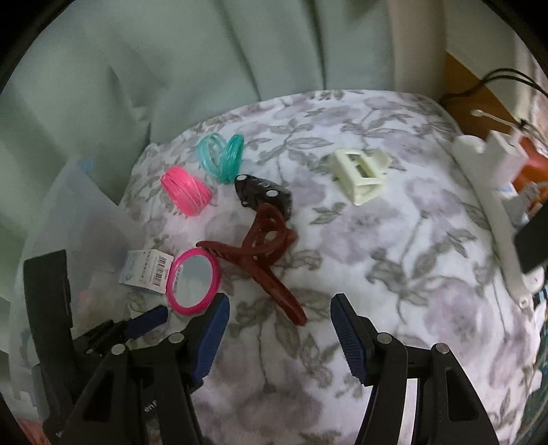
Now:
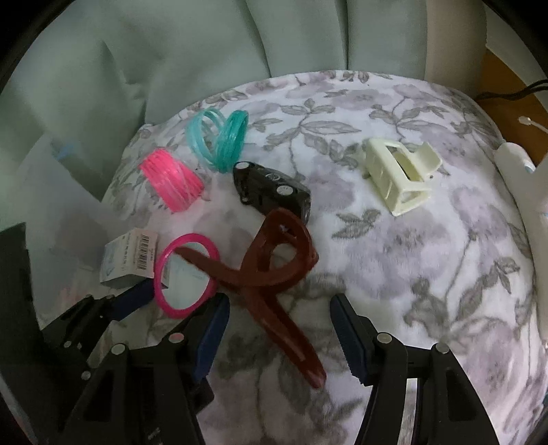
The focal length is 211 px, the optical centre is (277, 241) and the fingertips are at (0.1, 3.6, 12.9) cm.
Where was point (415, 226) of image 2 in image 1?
[373, 211]
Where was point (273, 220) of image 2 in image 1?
[262, 213]
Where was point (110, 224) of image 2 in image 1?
[129, 230]
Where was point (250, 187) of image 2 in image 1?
[248, 193]
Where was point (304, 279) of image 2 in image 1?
[289, 253]
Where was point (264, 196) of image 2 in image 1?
[258, 199]
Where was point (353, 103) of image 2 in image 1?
[328, 120]
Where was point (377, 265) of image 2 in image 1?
[344, 241]
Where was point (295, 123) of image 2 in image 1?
[281, 141]
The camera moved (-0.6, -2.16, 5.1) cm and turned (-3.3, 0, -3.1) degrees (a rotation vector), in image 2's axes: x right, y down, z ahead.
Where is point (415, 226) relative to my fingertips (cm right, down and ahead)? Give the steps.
In image 1: (373, 211)
Lens distortion: too large to triangulate
Depth by eye ≈ 12.0 cm
Right of the camera ≈ 9.3 cm
Down from the camera ≈ -1.0 cm
Offset = (right, down, depth) - fingertips = (9.3, -1.0, 12.0) - (0.1, 3.6, 12.9) = (9.2, -4.6, -0.9) cm
Between the fingers? no
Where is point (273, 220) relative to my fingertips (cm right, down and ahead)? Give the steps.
In image 1: (262, 213)
Lens distortion: small
Without the rotation = (262, 213) rotated by (3.3, 0, 3.1) degrees = (264, 200)
Parallax in y = 200 - 220 = -20 px
Pixels from centre = 200 - 241 = -41 px
Depth = (focal length · move down - pixels from centre · move ahead) / parallax = (211 · (-2.16) - (-41) · 5.1) / (-20) = (-455.76 - (-209.1)) / (-20) = -246.66 / (-20) = 12.3 cm
Right of the camera = (x - centre x) · depth / focal length = (273 - 277) · 12.3 / 211 = -0.2 cm
Down from the camera = (y - centre y) · depth / focal length = (220 - 241) · 12.3 / 211 = -1.2 cm
Offset = (right, down, depth) - fingertips = (-0.2, -1.2, 12.3) - (0.1, 3.6, 12.9) = (-0.3, -4.8, -0.6) cm
Between the fingers? no
